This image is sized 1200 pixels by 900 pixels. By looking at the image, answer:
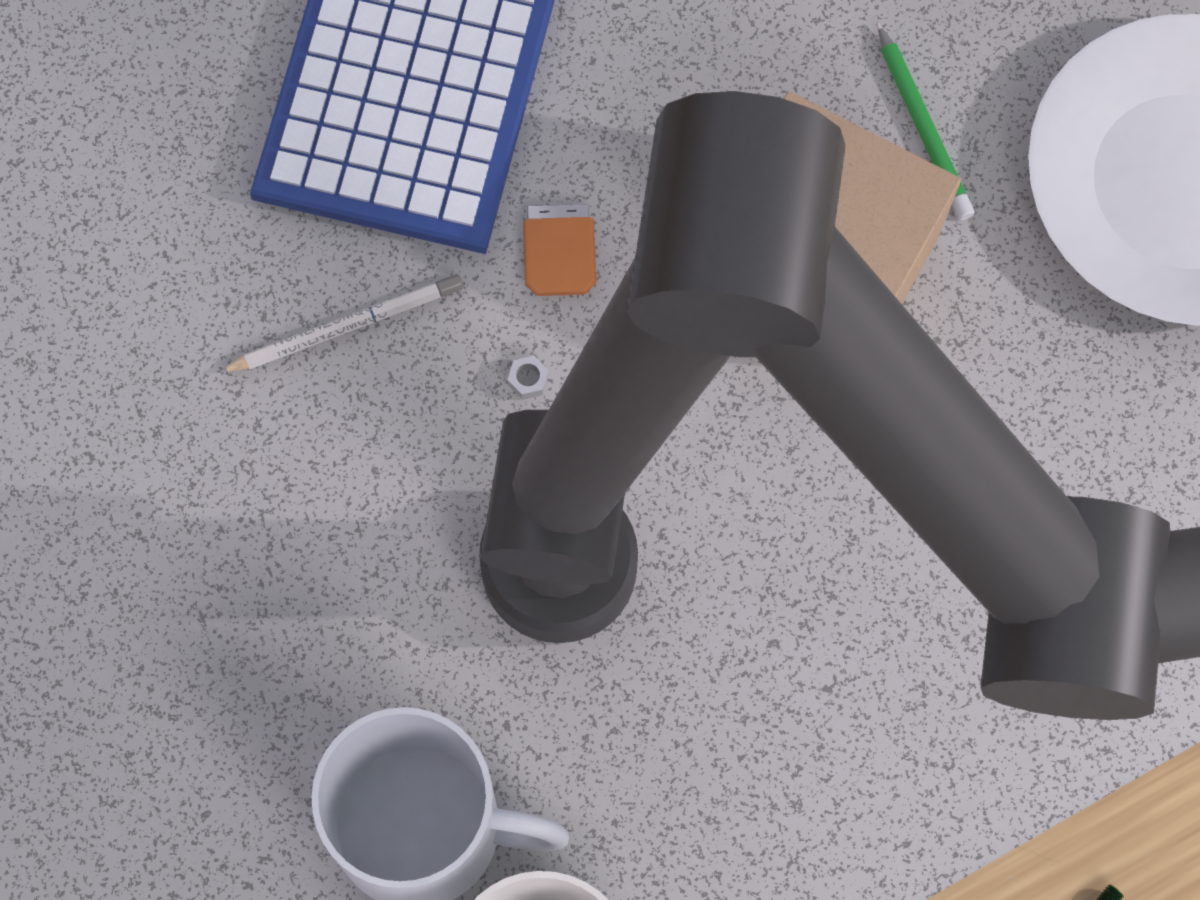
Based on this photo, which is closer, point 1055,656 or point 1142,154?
point 1055,656

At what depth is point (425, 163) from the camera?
1.342 meters

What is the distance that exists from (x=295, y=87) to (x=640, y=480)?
285mm

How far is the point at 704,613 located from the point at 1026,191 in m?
0.293

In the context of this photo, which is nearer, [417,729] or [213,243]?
[417,729]

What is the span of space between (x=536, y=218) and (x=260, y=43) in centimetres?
18.5

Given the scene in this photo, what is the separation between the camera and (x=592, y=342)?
3.058ft

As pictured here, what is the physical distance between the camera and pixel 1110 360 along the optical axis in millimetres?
1333

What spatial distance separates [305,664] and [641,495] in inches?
7.65

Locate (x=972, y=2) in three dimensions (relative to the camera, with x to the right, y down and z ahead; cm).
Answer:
(20.6, -24.8, 138.9)

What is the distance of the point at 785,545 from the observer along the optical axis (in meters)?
1.304

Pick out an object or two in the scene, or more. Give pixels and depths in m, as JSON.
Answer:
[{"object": "pencil", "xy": [347, 323], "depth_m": 1.326}, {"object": "mug", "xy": [415, 808], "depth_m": 1.261}]

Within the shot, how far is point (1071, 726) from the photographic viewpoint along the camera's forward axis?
127.9cm

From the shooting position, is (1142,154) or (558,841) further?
(1142,154)

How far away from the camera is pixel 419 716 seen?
1178mm

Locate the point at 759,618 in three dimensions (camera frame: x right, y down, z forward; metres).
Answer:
(0.082, 0.087, 1.293)

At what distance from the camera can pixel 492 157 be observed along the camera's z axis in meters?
1.347

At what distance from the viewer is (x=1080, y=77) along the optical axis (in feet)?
4.451
